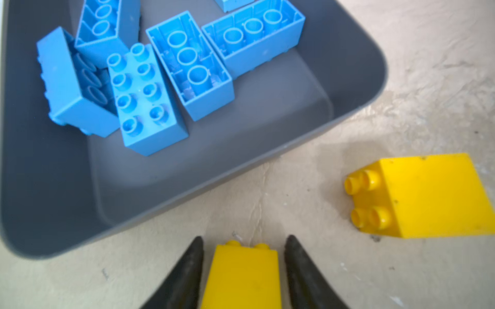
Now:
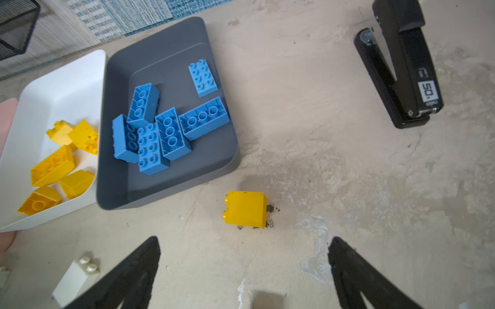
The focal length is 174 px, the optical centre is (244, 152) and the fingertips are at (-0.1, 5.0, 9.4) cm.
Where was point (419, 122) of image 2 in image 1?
out of view
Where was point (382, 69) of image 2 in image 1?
out of view
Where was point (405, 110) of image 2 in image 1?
out of view
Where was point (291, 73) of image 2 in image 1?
out of view
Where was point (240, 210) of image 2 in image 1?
[431, 199]
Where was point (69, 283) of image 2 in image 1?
out of view
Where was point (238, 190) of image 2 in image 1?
[398, 157]
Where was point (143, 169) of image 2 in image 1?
[134, 141]
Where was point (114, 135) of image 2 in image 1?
[45, 73]
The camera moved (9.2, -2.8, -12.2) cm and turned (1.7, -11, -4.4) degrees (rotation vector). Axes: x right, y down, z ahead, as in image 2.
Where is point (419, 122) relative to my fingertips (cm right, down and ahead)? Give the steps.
In image 1: out of view, so can't triangulate
Estimated depth ≈ 19.3 cm
Right of the camera ≈ 19.4 cm
Down from the camera ≈ -3.1 cm
From the fingertips = (right, down, depth) - fingertips = (19.4, -3.1, 19.3) - (-0.1, 5.0, 9.4) = (19.5, -8.1, 9.9) cm
Would the fingertips close on that exact spot? no
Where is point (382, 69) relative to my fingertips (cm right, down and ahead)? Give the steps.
In image 1: out of view, so can't triangulate
Estimated depth ≈ 22.4 cm
Right of the camera ≈ 17.7 cm
Down from the camera ≈ -10.0 cm
From the fingertips = (right, down, depth) - fingertips = (17.7, -10.0, 22.4) - (-0.1, 5.0, 9.4) = (17.8, -15.0, 13.0) cm
Would the fingertips close on that exact spot? no
